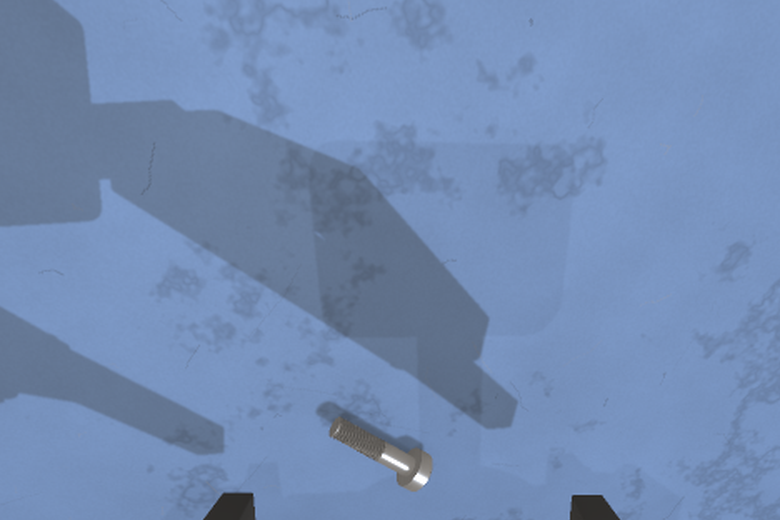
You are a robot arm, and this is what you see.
[request] From the camera's perspective on the wrist, up or down to point at the point at (739,307)?
[reply] up
[request] From the camera's perspective on the wrist, up or down to point at the point at (379,232)?
[reply] up
[request] Need to align with the bolt: what's my horizontal and vertical correction (cm)?
[reply] left: 0.2 cm and up: 0.4 cm
